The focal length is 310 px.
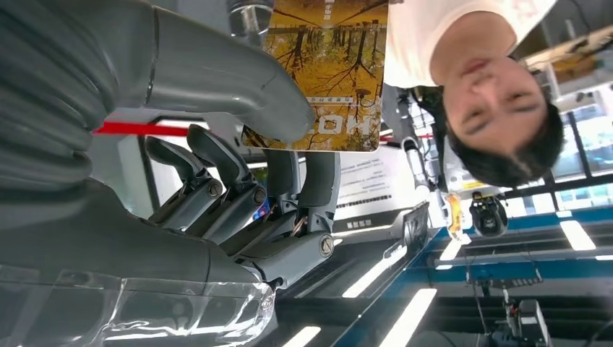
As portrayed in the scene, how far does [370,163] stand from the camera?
247.26 inches

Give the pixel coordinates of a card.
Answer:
[325,71]
